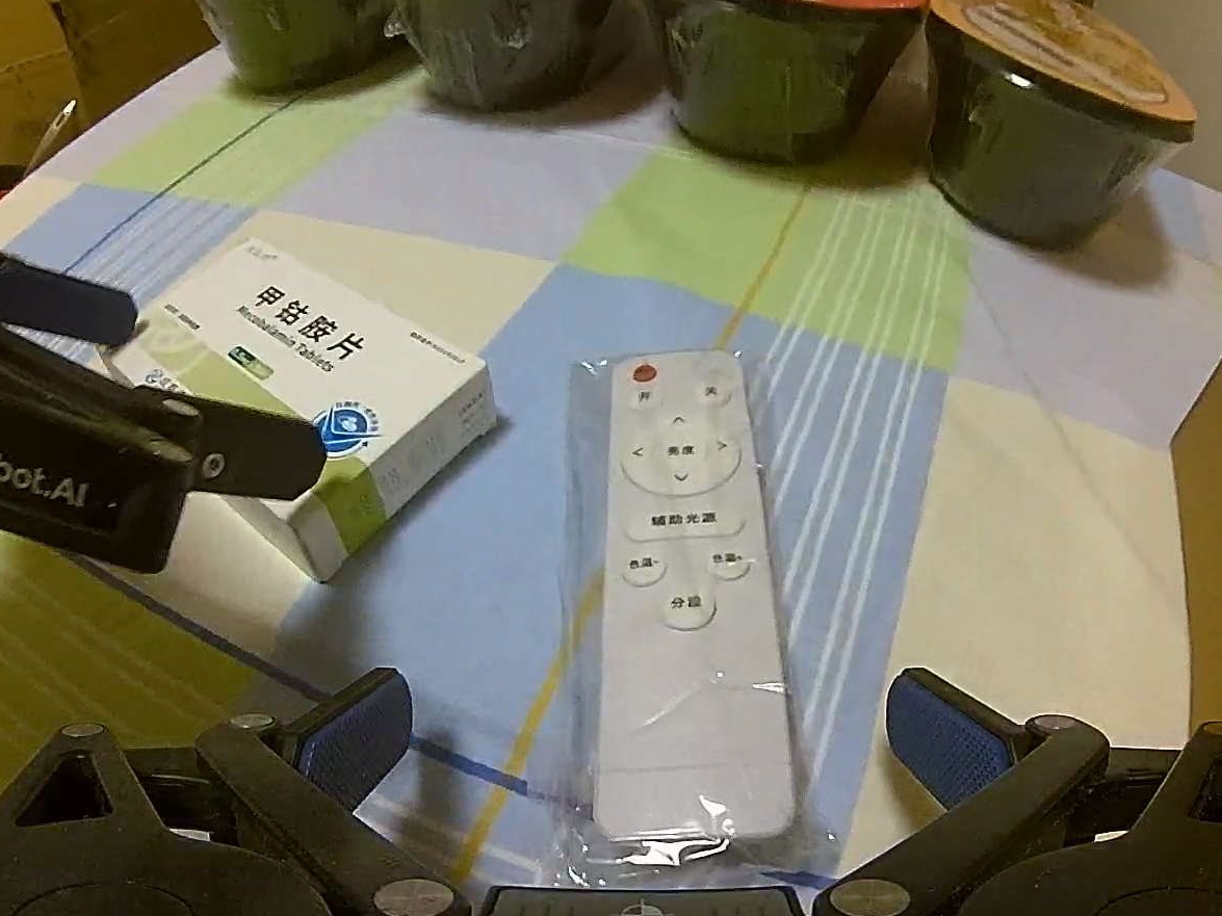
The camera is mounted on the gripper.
closer: the cardboard box at (125, 25) or the remote: the remote
